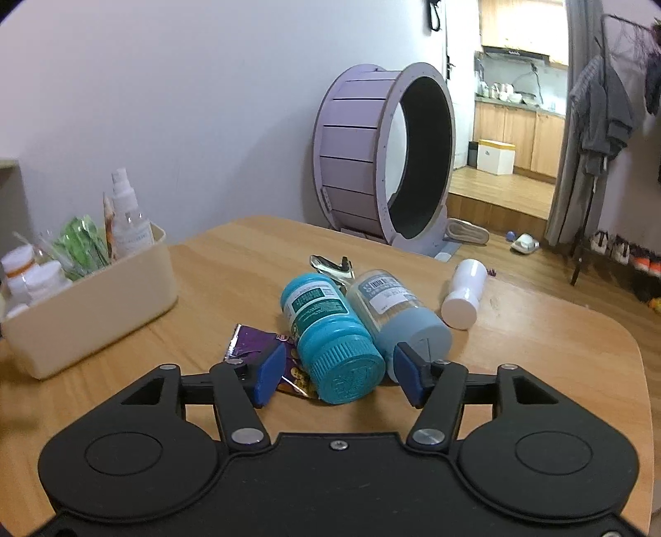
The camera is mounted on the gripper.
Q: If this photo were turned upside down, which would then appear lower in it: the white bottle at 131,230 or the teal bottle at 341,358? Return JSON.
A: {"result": "the white bottle"}
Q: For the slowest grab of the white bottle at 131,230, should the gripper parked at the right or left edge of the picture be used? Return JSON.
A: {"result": "right"}
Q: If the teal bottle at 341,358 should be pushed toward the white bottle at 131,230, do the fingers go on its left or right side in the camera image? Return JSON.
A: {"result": "right"}
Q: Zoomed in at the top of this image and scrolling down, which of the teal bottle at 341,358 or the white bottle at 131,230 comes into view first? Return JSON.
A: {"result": "the white bottle"}
